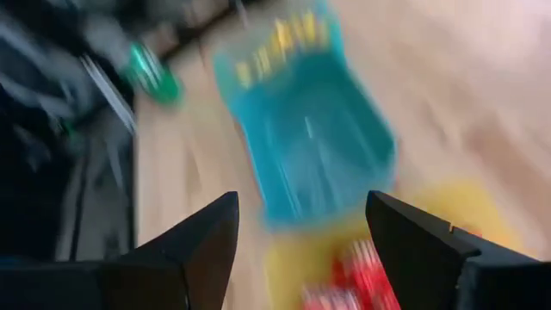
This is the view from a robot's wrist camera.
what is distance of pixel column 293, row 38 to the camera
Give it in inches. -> 14.6 in
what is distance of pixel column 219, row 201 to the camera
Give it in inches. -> 3.6 in
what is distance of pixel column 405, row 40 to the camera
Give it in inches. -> 14.7 in
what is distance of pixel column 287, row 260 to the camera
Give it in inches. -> 10.1 in
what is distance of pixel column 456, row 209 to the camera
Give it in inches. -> 8.7 in
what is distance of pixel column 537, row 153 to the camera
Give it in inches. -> 9.9 in
